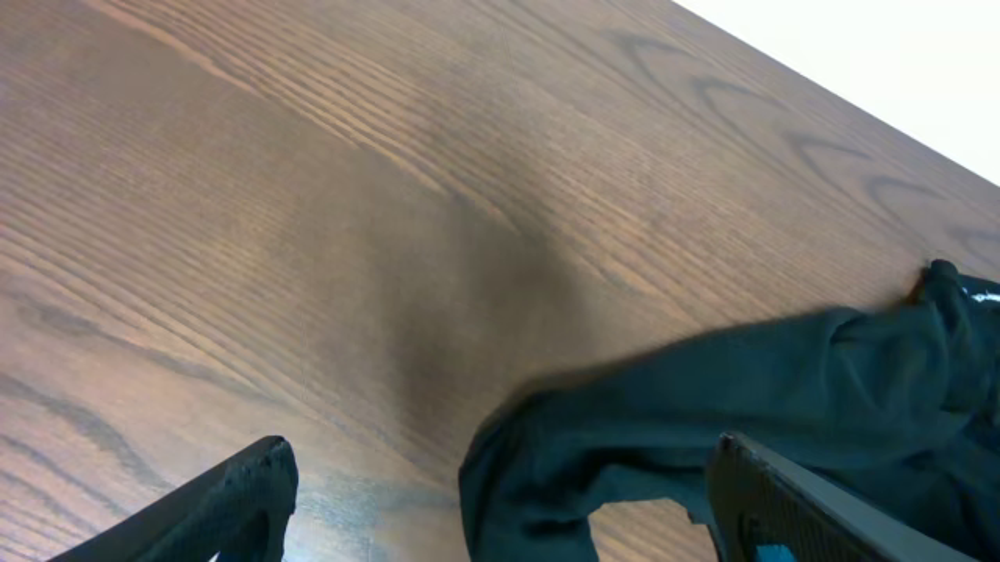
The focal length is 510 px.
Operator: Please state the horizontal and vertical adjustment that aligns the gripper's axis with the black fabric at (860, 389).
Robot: right 269 mm; down 168 mm
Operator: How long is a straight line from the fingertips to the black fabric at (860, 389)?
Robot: 395 mm
